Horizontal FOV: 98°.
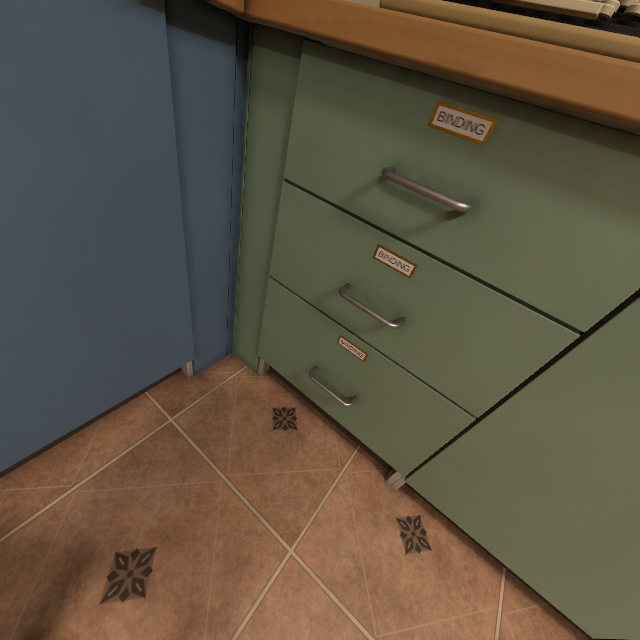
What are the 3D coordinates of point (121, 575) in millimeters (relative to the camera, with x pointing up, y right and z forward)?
(-446, -346, 478)

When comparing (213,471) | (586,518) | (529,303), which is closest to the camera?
(529,303)

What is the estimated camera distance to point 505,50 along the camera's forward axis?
0.783 ft

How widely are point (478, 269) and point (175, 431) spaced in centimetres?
72.4

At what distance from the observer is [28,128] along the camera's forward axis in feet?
0.931

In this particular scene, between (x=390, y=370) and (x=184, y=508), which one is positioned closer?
(x=390, y=370)

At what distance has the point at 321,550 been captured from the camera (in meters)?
0.571

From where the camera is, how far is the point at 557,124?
0.850ft

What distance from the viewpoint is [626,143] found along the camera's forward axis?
240 millimetres

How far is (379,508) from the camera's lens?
0.655 m

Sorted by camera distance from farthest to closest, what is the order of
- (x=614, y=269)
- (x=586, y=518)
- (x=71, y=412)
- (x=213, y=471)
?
1. (x=213, y=471)
2. (x=71, y=412)
3. (x=586, y=518)
4. (x=614, y=269)

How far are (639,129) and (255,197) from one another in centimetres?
50.6

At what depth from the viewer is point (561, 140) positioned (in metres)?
0.262

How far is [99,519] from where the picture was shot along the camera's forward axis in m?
0.523

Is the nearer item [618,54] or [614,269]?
[618,54]

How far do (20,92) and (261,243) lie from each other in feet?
1.184

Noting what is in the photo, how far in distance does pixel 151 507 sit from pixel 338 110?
778 mm

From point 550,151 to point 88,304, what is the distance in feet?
2.061

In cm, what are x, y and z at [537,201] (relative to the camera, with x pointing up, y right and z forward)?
(12.6, 23.1, 29.1)

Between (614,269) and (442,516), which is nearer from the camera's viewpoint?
(614,269)

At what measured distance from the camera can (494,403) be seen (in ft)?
1.368

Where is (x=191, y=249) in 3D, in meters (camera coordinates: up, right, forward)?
(0.139, -0.252, 0.538)

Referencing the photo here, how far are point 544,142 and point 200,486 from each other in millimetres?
796
